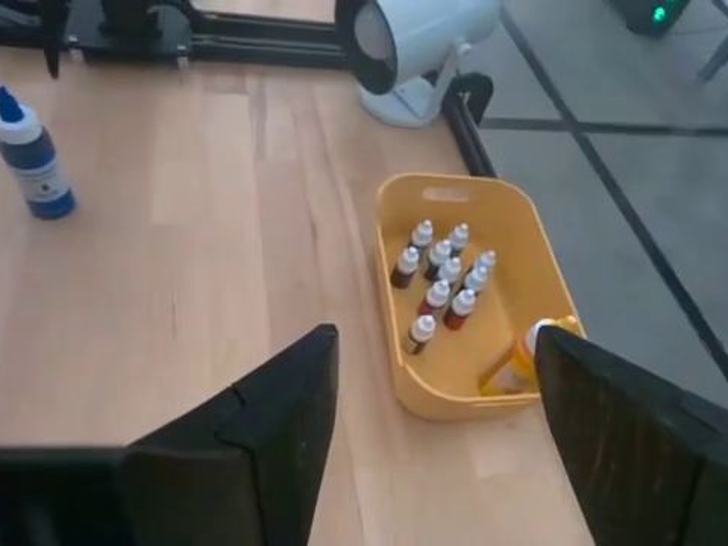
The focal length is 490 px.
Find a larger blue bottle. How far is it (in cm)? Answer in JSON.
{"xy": [25, 143], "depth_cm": 35.4}
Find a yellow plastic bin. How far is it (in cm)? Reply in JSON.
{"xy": [524, 298], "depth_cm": 43.5}
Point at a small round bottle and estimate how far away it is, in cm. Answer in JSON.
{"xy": [405, 266], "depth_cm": 42.7}
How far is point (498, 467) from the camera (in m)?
0.380
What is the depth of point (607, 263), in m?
1.718
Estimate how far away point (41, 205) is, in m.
0.399
